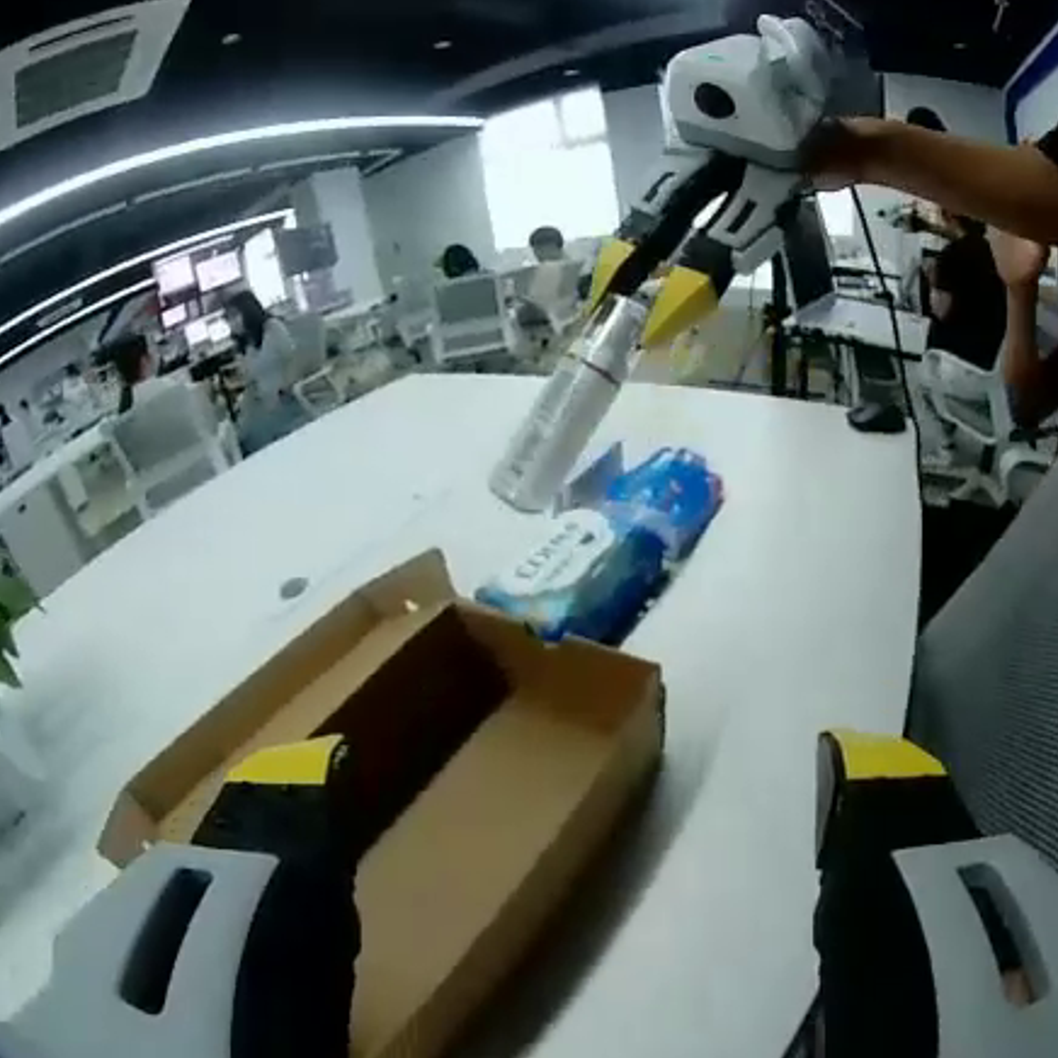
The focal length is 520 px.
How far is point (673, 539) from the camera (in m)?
0.47
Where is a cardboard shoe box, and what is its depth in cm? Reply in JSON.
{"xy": [556, 721], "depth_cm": 34.7}
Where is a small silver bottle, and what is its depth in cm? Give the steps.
Pixel: (578, 394)
Edge pixels: (512, 503), (635, 299)
Apparent size = sqrt((635 - 512)^2 + (503 - 299)^2) = 238 px
True size ≈ 12.2 cm
Depth = focal length * true size / apparent size = 520 * 12.2 / 238 = 26.7 cm
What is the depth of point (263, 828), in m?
0.07
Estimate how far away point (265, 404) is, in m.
2.31
